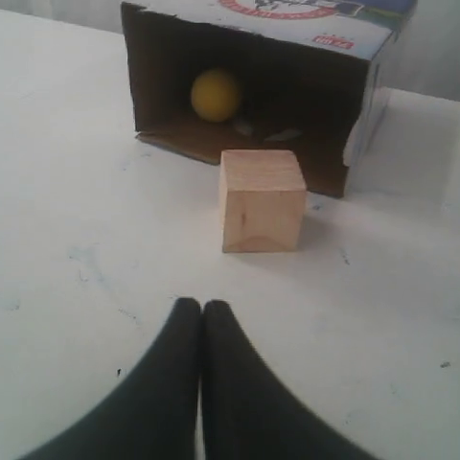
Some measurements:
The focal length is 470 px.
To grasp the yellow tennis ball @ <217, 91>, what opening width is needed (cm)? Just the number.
5.7

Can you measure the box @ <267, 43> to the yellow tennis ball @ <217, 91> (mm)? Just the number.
132

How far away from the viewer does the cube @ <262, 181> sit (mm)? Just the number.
354

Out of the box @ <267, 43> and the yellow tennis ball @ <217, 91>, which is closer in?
box

